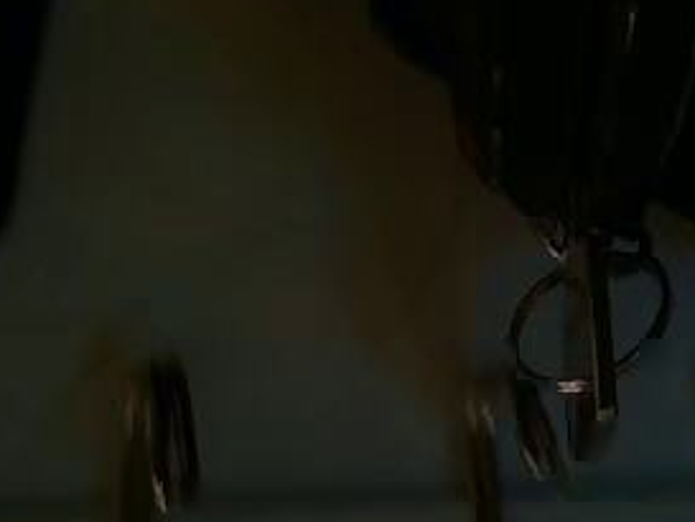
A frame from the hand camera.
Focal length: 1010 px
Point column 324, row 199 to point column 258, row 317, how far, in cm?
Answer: 1.8 centimetres
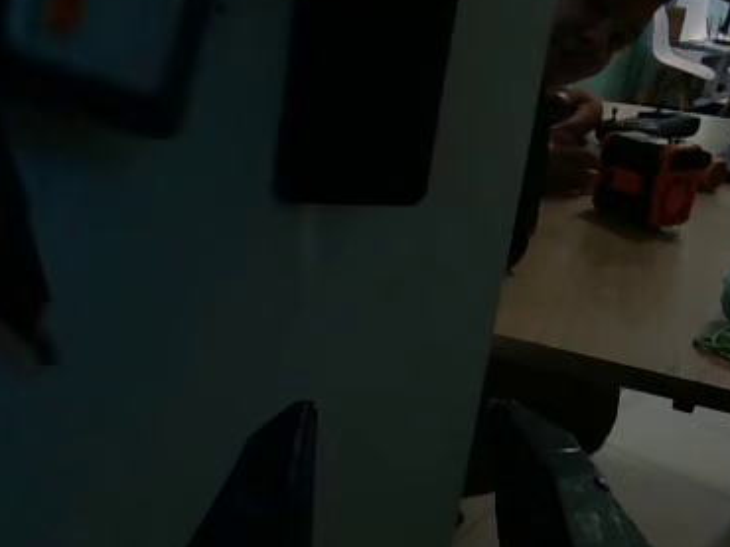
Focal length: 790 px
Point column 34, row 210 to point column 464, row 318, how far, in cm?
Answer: 30.5 centimetres
